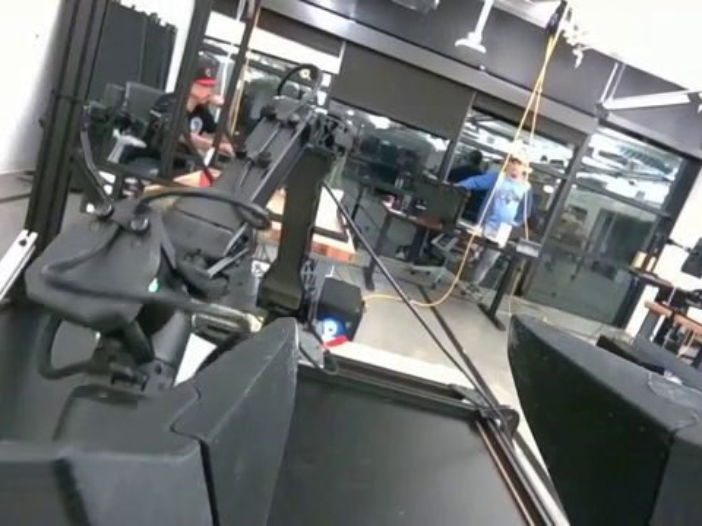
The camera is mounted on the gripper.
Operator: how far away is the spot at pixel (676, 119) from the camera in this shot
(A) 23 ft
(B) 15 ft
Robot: (B) 15 ft
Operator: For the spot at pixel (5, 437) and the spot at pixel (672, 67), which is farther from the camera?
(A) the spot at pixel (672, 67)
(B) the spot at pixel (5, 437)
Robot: (A) the spot at pixel (672, 67)
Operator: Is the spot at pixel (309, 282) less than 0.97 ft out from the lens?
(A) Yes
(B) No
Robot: (B) No
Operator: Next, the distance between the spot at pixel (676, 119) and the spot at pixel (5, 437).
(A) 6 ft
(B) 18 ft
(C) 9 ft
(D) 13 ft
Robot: (B) 18 ft
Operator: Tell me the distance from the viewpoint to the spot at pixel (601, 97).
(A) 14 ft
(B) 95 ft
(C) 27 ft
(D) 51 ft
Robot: (A) 14 ft
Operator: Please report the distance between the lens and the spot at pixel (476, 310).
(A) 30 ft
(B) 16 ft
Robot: (B) 16 ft
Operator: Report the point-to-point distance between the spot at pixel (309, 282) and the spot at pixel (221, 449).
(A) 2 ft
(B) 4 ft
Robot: (A) 2 ft
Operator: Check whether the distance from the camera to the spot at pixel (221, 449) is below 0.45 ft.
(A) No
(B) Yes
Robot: (B) Yes
